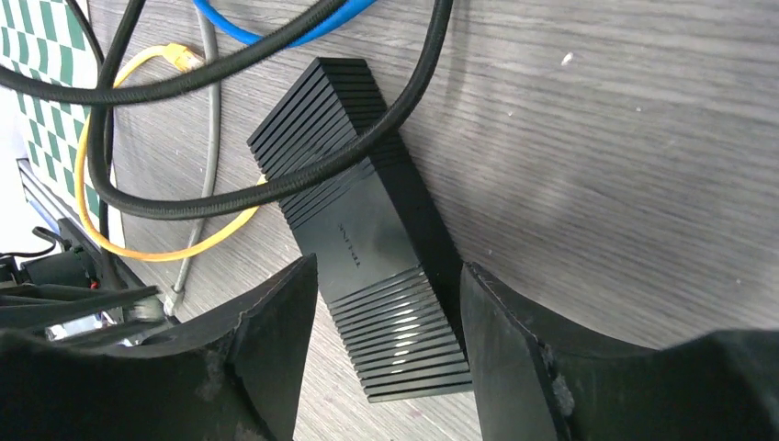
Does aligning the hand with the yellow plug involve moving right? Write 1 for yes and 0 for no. 0
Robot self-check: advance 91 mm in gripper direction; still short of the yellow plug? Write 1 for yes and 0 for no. 1
